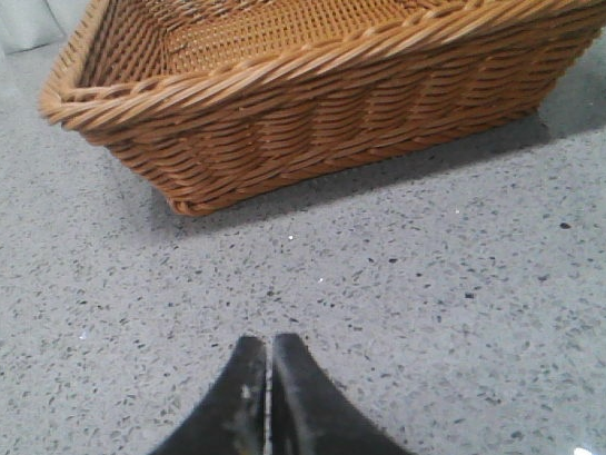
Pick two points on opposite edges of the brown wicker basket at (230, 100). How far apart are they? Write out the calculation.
Actual span ≈ 20.3 cm
Edge pixels: (40, 107), (535, 107)
Span in the image = 535 - 40 = 495 px
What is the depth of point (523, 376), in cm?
14.7
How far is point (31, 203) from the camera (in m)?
0.289
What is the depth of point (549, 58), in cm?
21.3
